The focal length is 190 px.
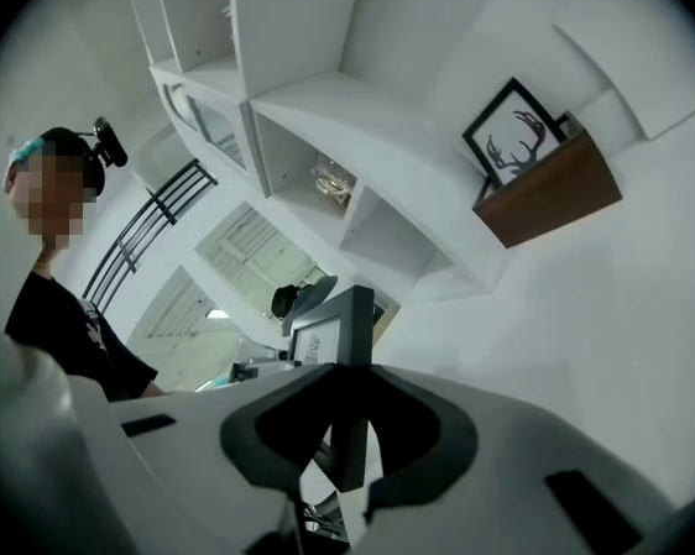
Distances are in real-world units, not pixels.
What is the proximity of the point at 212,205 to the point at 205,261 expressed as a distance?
66.1 centimetres

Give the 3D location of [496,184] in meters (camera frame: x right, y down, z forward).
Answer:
(0.272, -0.170, 0.264)

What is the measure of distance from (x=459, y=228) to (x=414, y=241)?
30.0 cm

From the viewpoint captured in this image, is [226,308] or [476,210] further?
[226,308]

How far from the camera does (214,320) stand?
305.6cm

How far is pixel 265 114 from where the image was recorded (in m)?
0.24

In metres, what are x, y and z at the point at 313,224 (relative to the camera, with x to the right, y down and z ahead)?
(-0.094, -0.145, 0.496)

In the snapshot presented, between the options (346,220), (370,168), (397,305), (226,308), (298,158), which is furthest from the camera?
(226,308)

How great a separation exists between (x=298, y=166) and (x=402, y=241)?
37.5cm

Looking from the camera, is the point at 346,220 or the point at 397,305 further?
the point at 397,305

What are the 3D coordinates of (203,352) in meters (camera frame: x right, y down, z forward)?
(-2.713, 1.419, 2.897)

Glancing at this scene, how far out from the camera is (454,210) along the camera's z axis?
0.826 ft

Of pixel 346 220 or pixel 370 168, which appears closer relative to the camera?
pixel 370 168

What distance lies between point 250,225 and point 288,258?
1.42m

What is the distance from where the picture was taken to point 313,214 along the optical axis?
0.50m

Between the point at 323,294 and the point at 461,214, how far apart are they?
903 mm

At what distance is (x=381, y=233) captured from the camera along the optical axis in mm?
524

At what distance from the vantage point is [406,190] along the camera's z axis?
0.24 m

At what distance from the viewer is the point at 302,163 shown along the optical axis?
48.4 centimetres

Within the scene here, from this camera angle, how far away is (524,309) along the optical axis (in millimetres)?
166

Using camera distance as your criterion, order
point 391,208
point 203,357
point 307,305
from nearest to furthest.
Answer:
point 391,208
point 307,305
point 203,357

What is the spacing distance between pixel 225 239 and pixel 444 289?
286.2 cm

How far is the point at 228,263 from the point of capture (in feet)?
8.88
